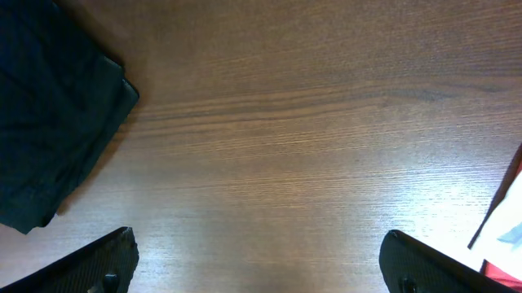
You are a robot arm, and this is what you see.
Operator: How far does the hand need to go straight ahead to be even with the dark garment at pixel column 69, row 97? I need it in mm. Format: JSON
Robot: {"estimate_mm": 254}
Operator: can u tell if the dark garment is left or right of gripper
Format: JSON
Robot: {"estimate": "left"}
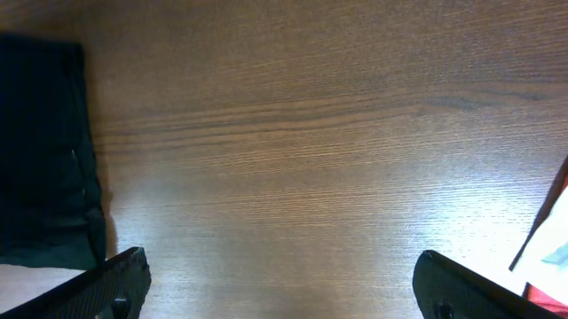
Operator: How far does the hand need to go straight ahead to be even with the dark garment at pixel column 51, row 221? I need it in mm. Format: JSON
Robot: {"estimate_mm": 234}
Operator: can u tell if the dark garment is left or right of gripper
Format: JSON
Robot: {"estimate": "left"}
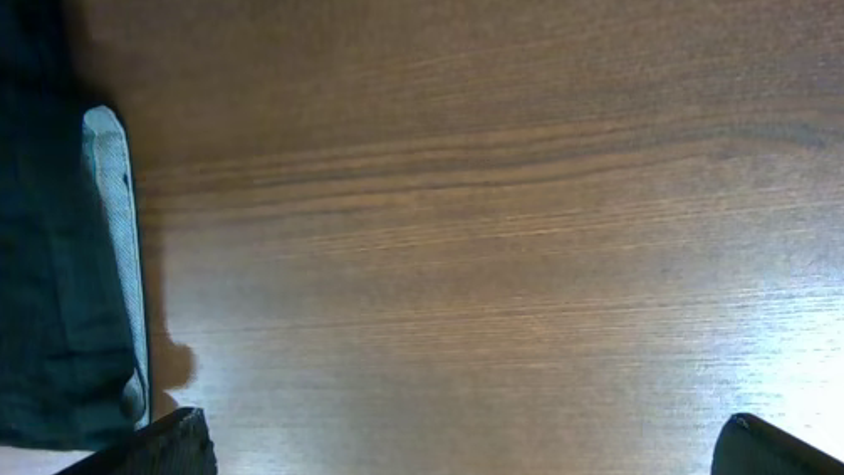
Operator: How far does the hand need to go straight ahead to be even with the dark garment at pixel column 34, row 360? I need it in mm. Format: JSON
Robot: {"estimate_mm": 213}
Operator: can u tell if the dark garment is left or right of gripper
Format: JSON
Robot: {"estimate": "left"}
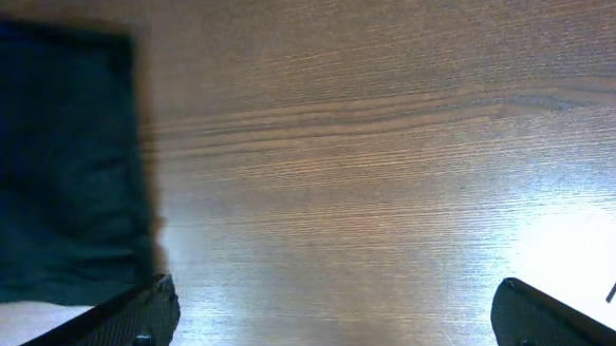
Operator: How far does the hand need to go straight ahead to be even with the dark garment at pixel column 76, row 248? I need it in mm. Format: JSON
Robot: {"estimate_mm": 229}
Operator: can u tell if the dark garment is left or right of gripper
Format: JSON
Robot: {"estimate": "left"}
